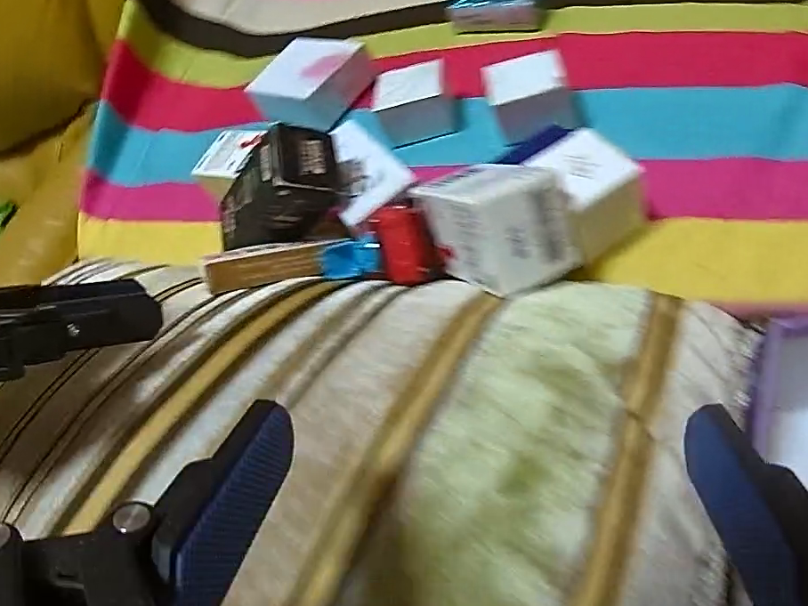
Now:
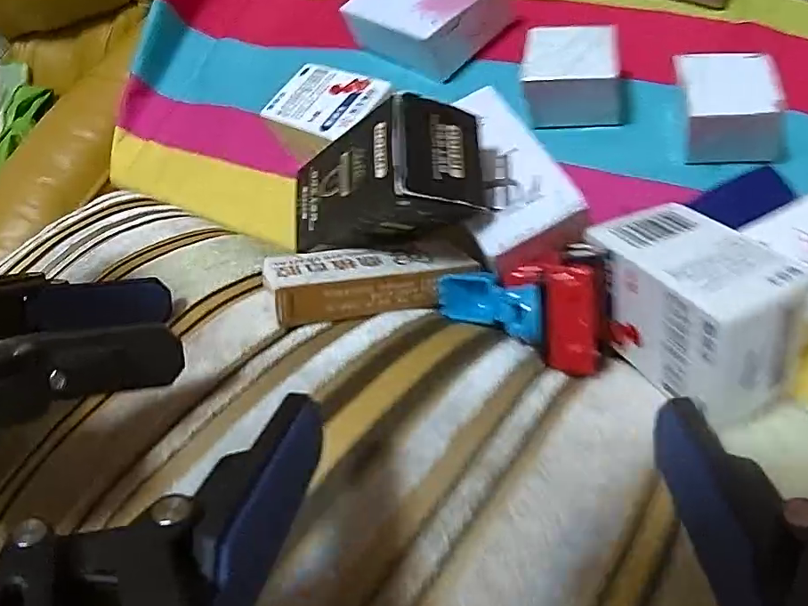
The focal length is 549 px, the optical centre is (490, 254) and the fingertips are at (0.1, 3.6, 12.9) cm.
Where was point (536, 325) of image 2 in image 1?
[379, 258]
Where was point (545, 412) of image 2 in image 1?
[383, 303]
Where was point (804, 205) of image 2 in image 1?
[574, 139]
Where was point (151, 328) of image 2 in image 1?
[137, 295]
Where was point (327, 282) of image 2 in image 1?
[240, 258]
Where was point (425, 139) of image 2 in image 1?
[294, 149]
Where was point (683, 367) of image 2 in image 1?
[475, 255]
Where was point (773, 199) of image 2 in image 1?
[549, 141]
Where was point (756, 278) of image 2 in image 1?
[513, 180]
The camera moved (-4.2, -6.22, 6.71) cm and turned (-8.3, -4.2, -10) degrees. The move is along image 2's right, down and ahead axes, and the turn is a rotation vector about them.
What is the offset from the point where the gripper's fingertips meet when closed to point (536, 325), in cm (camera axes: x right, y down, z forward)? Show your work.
Match in image 1: (379, 258)
Lens distortion: small
With the camera's turn undone = (379, 258) rotated by (8.3, 4.2, 10) degrees = (427, 163)
Disparity in y = 163 - 325 = -162 px
Pixels from centre = 163 - 254 = -91 px
Depth = (focal length * move down - pixels from centre * move ahead) / disparity = (549 * (-6.22) - (-91) * 6.71) / (-162) = (-3414.78 - (-610.61)) / (-162) = -2804.17 / (-162) = 17.3 cm
Right of the camera = (x - centre x) * depth / focal length = (536 - 490) * 17.3 / 549 = 1.4 cm
Down from the camera = (y - centre y) * depth / focal length = (325 - 254) * 17.3 / 549 = 2.2 cm
Offset = (right, down, depth) - fingertips = (1.4, 2.2, 17.3) - (0.1, 3.6, 12.9) = (1.3, -1.4, 4.4) cm
Would the fingertips close on that exact spot? no
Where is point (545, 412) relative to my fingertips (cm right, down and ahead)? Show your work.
Match in image 1: (383, 303)
Lens distortion: small
With the camera's turn undone = (383, 303) rotated by (8.3, 4.2, 10) degrees = (424, 208)
Disparity in y = 208 - 412 = -204 px
Pixels from centre = 208 - 254 = -46 px
Depth = (focal length * move down - pixels from centre * move ahead) / disparity = (549 * (-6.22) - (-46) * 6.71) / (-204) = (-3414.78 - (-308.66)) / (-204) = -3106.12 / (-204) = 15.2 cm
Right of the camera = (x - centre x) * depth / focal length = (545 - 490) * 15.2 / 549 = 1.5 cm
Down from the camera = (y - centre y) * depth / focal length = (412 - 254) * 15.2 / 549 = 4.4 cm
Offset = (right, down, depth) - fingertips = (1.5, 4.4, 15.2) - (0.1, 3.6, 12.9) = (1.4, 0.8, 2.3) cm
Would the fingertips close on that exact spot? no
